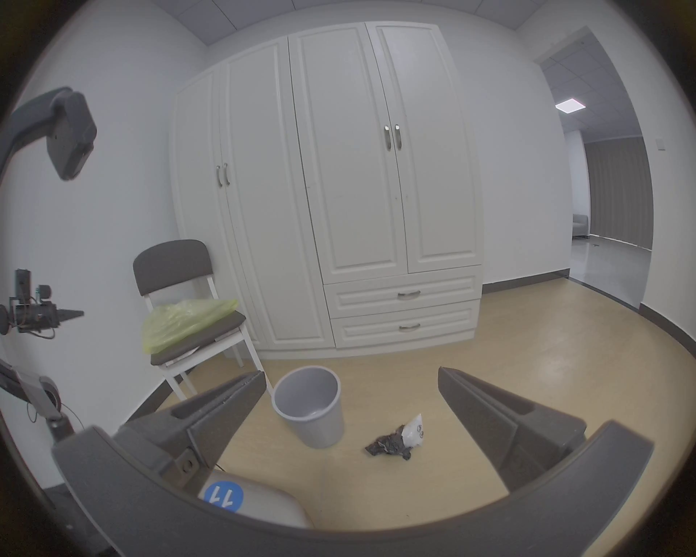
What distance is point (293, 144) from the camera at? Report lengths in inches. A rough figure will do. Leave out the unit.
27
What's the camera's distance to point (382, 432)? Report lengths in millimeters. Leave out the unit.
563
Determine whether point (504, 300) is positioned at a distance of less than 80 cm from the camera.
No.
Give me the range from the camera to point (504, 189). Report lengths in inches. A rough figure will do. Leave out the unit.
45
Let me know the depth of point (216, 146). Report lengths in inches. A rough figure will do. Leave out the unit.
27
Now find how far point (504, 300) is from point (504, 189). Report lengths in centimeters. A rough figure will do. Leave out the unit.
90
